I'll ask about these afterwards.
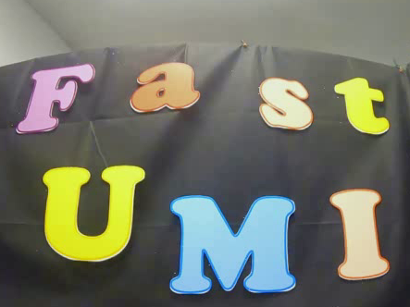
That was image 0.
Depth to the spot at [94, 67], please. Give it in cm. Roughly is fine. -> 109 cm
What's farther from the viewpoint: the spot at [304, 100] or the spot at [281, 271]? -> The spot at [304, 100]
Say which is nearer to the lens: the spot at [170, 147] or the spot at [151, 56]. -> The spot at [170, 147]
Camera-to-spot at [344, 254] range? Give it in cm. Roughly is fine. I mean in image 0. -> 73 cm
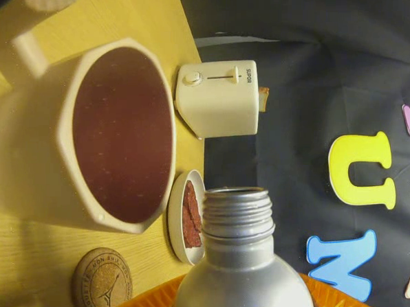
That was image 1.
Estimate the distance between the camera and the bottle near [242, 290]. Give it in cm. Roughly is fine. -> 7 cm
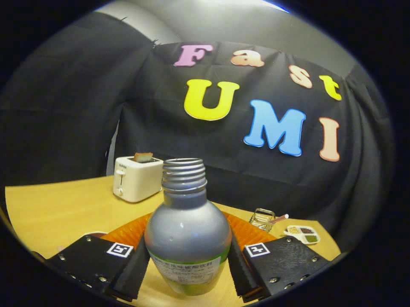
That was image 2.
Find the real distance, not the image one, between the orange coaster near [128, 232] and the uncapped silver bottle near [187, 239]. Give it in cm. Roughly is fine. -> 5 cm
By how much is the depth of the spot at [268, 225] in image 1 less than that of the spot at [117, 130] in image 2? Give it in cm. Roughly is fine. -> 88 cm
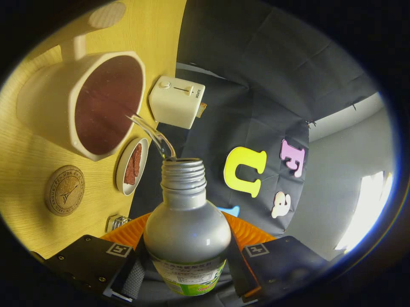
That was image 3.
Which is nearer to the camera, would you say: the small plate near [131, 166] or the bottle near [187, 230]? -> The bottle
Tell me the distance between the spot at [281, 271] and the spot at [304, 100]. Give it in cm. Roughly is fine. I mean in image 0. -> 64 cm
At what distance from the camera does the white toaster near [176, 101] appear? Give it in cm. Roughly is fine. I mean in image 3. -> 40 cm
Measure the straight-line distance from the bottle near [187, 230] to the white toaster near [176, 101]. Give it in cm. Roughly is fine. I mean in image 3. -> 41 cm
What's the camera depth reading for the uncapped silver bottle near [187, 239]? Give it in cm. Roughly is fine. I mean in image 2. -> 7 cm
